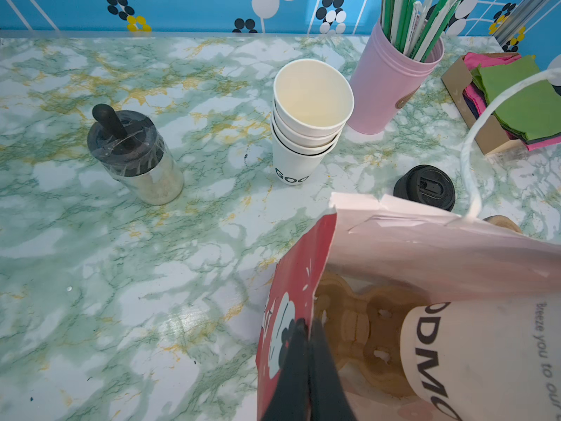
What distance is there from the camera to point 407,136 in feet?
1.456

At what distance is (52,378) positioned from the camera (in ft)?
0.950

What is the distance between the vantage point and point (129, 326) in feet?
1.013

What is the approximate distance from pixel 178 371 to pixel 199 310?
0.200 feet

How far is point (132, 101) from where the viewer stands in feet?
1.290

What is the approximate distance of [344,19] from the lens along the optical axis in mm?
507

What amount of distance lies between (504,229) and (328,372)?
0.109 metres

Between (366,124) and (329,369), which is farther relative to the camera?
(366,124)

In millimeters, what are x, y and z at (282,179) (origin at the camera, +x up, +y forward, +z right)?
(47, 370, 7)

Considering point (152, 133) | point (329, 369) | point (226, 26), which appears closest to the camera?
point (329, 369)

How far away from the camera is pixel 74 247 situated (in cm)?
32.6

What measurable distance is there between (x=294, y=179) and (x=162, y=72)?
11.51 inches

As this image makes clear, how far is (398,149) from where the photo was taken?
432 mm

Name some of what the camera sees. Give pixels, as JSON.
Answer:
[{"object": "glass jar", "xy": [133, 156]}]

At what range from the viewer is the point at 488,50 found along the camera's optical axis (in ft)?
1.876

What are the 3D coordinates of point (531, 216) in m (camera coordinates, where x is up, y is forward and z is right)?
(-0.013, 0.424, 0.511)

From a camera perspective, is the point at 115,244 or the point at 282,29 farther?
the point at 282,29

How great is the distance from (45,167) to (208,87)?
0.247 metres
